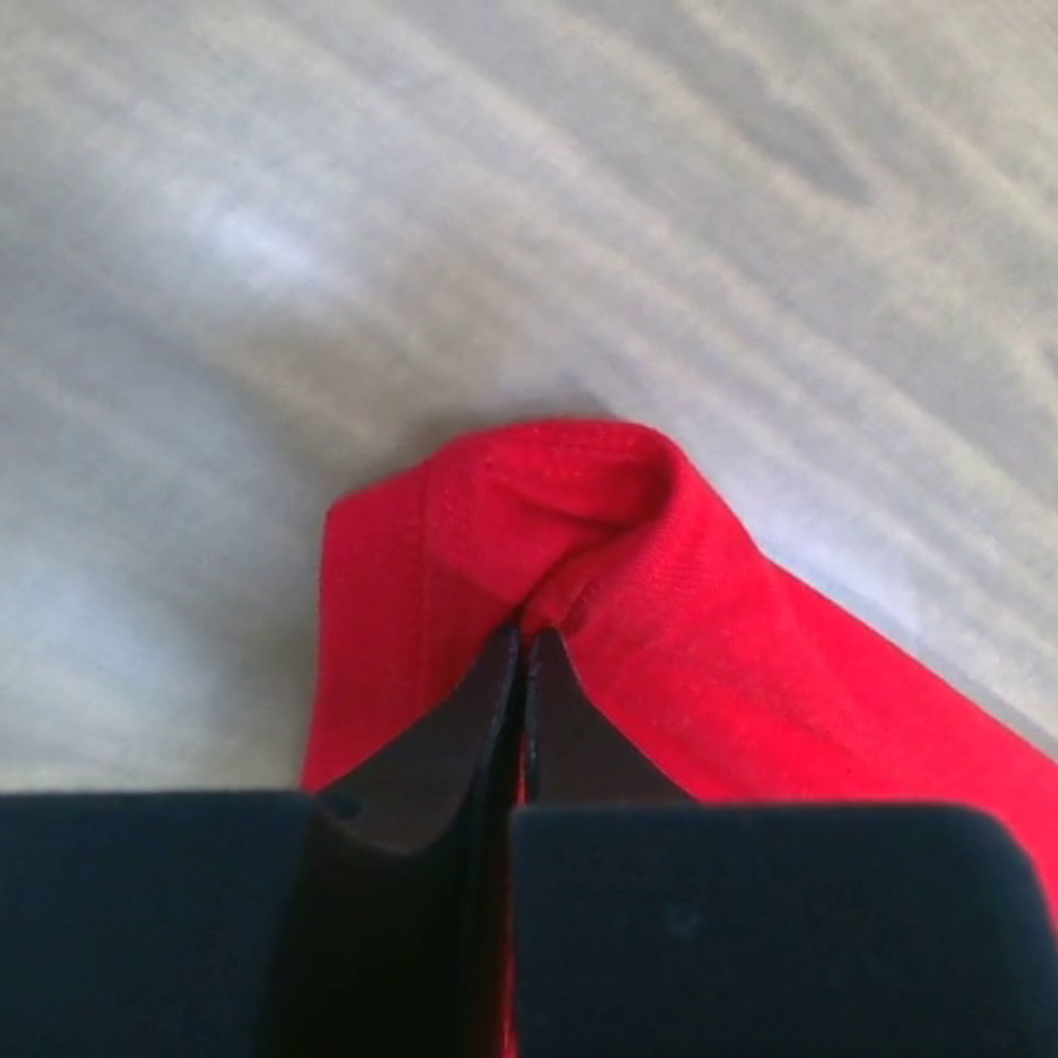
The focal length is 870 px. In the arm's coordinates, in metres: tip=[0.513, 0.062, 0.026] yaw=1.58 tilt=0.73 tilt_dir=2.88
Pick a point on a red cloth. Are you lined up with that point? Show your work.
Red cloth: at (587, 530)
Where the gripper would land if lowered vertically: (517, 638)
Gap right in the picture ≈ 0.012 m
Gap up in the picture ≈ 0.020 m
Picture right, in the arm's axes = (cos(yaw), sin(yaw)) = (cos(1.58), sin(1.58)) = (-0.009, 1.000)
Picture up, in the arm's axes = (-sin(yaw), cos(yaw)) = (-1.000, -0.009)
Move = gap right * picture right + gap up * picture up = 0.012 * (-0.009, 1.000) + 0.020 * (-1.000, -0.009) = (-0.020, 0.012) m
Target = tip + move = (0.513, 0.062) + (-0.020, 0.012) = (0.493, 0.074) m
Length of the move = sqrt((-0.020)^2 + 0.012^2) = 0.023 m
Lined up (within 0.02 m)? 0.023 >= 0.02, so no
